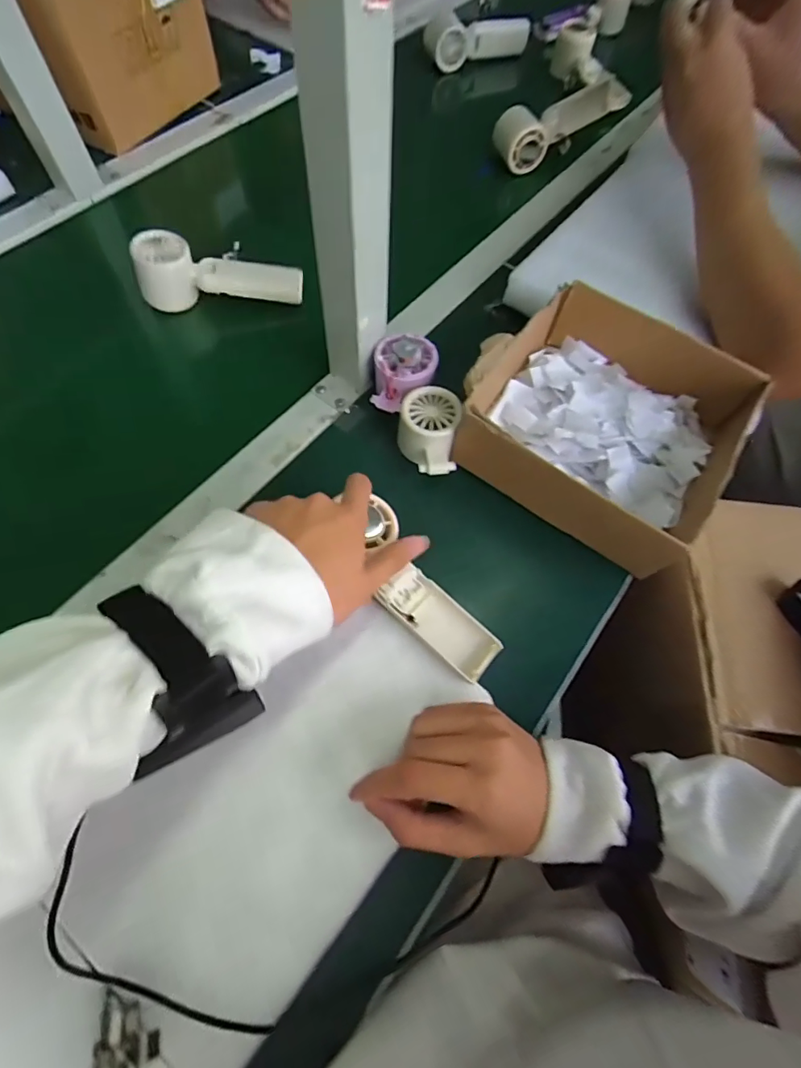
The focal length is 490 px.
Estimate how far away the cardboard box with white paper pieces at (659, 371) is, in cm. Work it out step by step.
Edge pixels: (503, 352), (724, 489)
Real span ≈ 23.5 cm
Span in the image = √((724 − 503)² + (489 − 352)²) = 260 px
Distance = focal length × real span ÷ span in the image = 490 × 23.5 ÷ 260 = 44.3 cm
